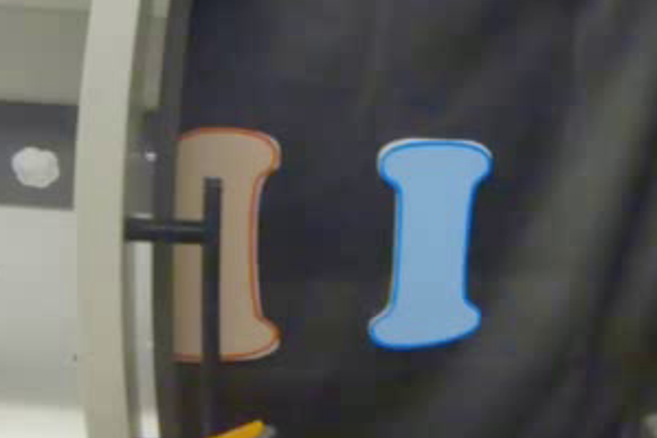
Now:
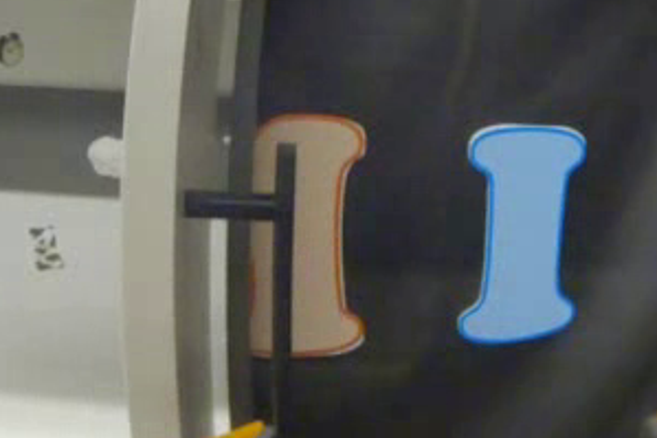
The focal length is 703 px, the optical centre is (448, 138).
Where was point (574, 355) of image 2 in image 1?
[482, 359]
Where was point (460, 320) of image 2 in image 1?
[371, 326]
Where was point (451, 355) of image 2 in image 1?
[363, 359]
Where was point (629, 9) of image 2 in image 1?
[536, 28]
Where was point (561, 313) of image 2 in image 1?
[469, 319]
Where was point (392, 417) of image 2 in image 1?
[307, 418]
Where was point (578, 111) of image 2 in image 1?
[485, 126]
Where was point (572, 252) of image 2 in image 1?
[478, 261]
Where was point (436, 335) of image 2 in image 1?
[347, 340]
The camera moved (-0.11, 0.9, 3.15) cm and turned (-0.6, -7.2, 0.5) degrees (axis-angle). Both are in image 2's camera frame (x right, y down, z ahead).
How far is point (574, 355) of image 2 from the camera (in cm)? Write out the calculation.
In image 1: (482, 359)
Lens distortion: too large to triangulate
Depth: about 81.9 cm
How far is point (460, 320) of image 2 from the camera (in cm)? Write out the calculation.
In image 1: (371, 326)
Lens distortion: too large to triangulate
Depth: about 78.3 cm
